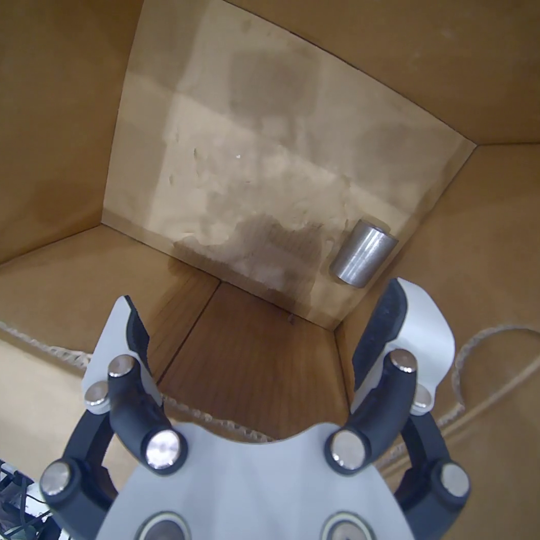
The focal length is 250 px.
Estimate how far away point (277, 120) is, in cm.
20.9
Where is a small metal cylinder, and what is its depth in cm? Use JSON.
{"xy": [363, 252], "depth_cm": 22.3}
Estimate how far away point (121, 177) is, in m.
0.24
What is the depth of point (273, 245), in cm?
25.7
